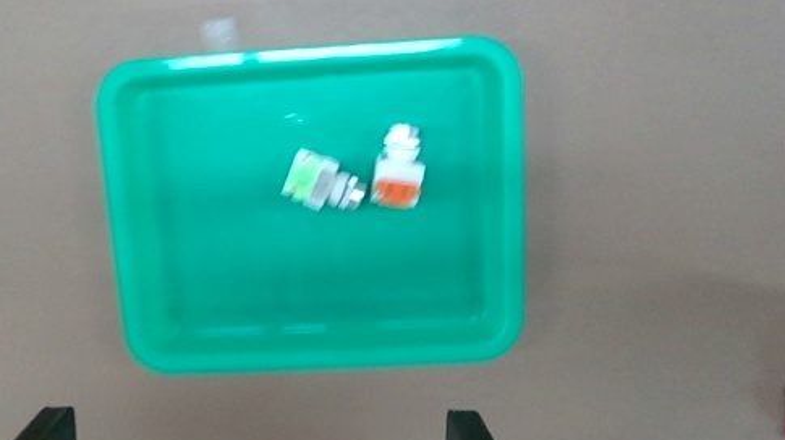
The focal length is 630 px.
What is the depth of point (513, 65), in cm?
47.2
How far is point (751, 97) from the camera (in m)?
0.495
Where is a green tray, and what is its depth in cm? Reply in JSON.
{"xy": [238, 277], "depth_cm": 54.3}
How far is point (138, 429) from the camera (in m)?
0.577
